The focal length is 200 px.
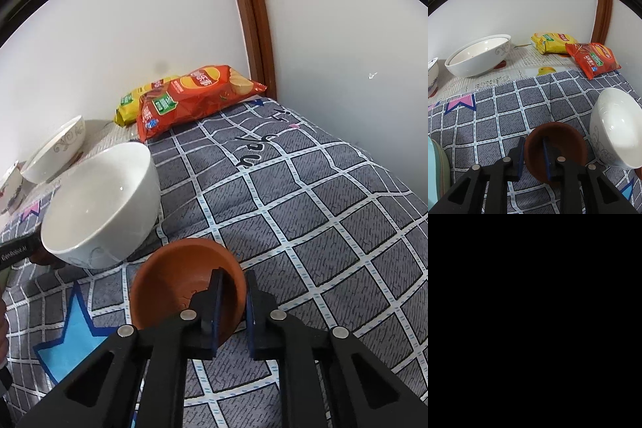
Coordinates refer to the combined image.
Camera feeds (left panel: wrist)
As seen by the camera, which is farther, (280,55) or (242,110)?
(280,55)

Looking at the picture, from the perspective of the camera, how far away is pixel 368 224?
119 millimetres

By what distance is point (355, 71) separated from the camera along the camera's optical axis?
206 millimetres

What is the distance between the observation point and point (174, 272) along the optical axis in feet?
0.39

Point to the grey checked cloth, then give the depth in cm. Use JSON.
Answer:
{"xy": [328, 211], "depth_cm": 14.0}

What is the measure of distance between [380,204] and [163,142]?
0.895 ft

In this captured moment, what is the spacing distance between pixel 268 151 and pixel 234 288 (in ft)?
0.43

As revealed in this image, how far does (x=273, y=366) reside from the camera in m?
0.09

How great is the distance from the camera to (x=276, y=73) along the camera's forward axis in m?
0.42

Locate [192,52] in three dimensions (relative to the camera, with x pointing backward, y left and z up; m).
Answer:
(-0.390, 0.066, 0.406)

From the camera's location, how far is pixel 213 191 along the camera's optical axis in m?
0.17

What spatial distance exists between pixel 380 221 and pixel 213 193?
13.9 cm

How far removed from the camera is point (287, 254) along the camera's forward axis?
0.428 feet

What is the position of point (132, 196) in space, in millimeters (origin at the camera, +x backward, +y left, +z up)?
(-120, 51, 12)

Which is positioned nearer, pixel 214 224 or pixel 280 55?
pixel 214 224

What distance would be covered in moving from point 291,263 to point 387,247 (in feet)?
0.24

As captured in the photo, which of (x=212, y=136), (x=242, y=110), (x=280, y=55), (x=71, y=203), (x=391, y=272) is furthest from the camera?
(x=280, y=55)

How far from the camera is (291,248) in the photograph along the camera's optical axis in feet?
0.43
